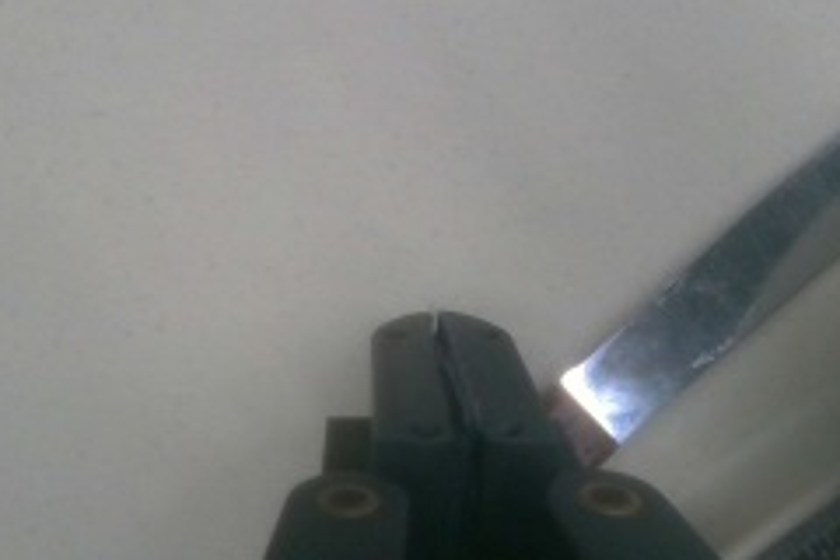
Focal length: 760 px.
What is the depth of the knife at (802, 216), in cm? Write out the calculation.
True size ≈ 1.5 cm
Endpoints: (777, 187), (836, 257)
Size in pixels = √((836 − 777)² + (257 − 187)²) = 92 px
Distance from the camera = focal length × true size / size in pixels = 760 × 1.5 / 92 = 12.4 cm
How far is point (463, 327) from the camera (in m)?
0.098
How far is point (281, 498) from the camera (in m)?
0.121
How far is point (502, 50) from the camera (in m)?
0.131
